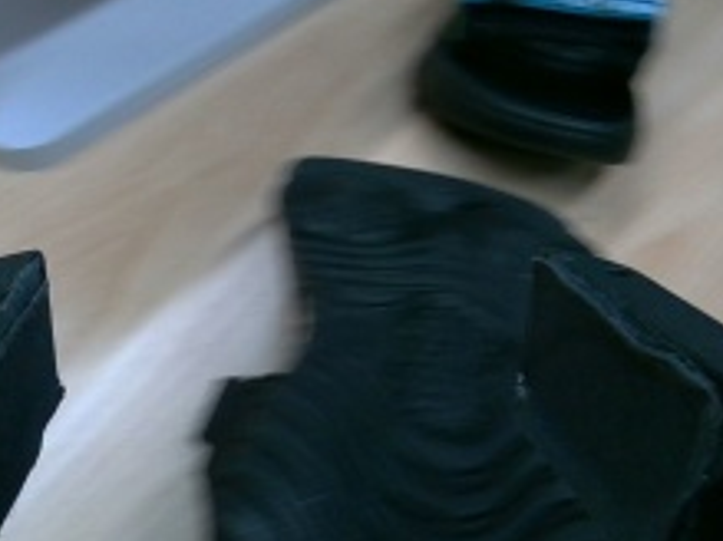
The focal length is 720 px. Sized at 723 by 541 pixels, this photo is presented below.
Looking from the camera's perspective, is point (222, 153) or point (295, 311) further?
point (222, 153)

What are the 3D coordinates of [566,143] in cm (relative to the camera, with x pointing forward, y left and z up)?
(26.7, -6.9, 4.4)

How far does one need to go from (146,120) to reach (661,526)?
256mm

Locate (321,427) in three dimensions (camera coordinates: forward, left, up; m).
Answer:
(0.202, 0.012, -0.045)

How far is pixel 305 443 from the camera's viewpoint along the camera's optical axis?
19.8 cm

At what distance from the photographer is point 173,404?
0.216 metres

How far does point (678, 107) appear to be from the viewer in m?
0.342

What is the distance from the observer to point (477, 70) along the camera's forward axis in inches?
11.18

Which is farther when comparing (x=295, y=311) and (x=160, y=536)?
(x=295, y=311)

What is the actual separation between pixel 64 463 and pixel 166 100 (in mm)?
163

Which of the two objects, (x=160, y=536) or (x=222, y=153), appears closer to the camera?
(x=160, y=536)

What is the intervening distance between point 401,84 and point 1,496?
27.5 centimetres

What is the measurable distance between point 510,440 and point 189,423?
93 millimetres

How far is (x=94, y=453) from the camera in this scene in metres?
0.202

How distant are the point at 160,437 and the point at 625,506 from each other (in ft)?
0.500

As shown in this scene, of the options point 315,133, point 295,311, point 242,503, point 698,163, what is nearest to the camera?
point 242,503

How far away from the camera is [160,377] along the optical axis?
221 millimetres

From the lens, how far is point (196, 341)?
9.09 inches

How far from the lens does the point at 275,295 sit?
247 millimetres

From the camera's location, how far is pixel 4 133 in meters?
0.260

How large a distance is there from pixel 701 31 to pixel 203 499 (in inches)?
12.88

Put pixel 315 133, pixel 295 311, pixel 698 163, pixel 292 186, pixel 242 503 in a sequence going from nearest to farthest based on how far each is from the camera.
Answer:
pixel 242 503
pixel 295 311
pixel 292 186
pixel 315 133
pixel 698 163

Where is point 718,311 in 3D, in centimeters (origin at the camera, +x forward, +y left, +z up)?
(27.4, -12.3, -1.5)
